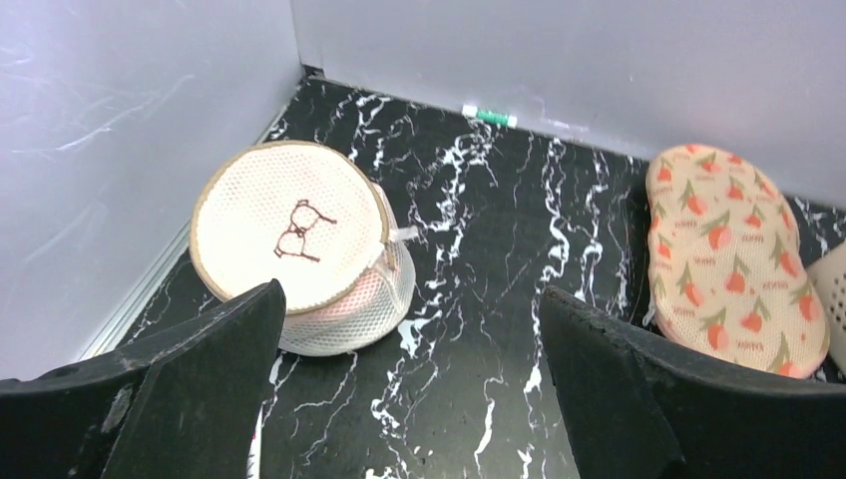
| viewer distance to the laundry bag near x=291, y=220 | 366 mm |
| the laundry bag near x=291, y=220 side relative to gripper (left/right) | left |
